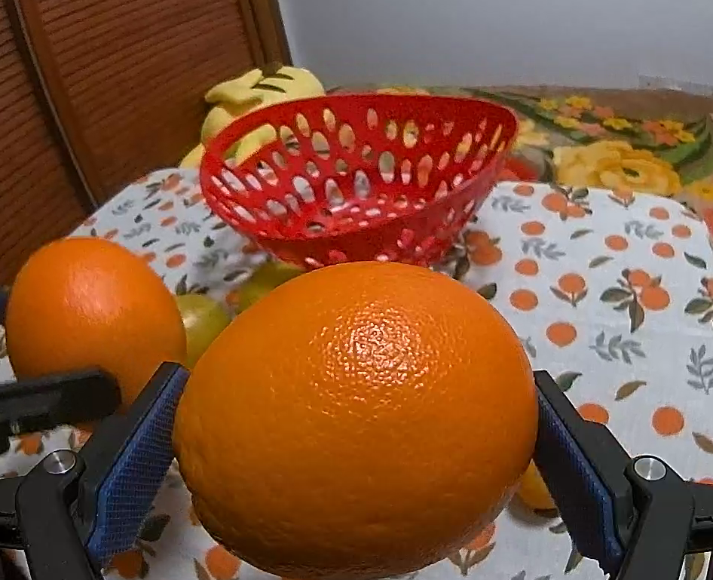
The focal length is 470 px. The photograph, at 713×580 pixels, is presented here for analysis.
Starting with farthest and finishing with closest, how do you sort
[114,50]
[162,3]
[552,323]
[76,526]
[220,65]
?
[220,65]
[162,3]
[114,50]
[552,323]
[76,526]

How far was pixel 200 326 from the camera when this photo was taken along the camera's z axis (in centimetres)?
28.2

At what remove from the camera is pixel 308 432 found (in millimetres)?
78

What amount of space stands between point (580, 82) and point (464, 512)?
225.6 centimetres

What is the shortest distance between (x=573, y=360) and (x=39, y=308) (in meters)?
0.285

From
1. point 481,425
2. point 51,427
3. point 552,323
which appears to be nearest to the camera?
point 481,425

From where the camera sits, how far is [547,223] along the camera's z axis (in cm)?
37.6

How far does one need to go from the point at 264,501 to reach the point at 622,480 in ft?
0.215

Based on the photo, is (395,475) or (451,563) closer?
(395,475)

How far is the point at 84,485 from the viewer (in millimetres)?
68

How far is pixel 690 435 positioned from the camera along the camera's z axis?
20.8 centimetres

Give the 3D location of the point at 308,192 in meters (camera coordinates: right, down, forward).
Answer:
(-0.047, -0.094, 0.443)

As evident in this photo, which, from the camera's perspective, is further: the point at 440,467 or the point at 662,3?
the point at 662,3

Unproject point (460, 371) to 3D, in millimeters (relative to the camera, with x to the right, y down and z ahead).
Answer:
(19, 15, 84)

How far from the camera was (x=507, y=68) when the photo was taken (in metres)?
1.936

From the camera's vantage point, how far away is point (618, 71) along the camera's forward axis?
1707mm

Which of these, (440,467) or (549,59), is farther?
(549,59)

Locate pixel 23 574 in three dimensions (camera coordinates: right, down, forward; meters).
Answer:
(-0.209, 0.191, 0.197)

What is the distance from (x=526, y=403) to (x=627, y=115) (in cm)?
133.8

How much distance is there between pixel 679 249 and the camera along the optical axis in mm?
316

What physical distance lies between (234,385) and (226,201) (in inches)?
11.06

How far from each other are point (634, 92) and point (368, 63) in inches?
56.54

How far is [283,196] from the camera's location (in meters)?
0.411
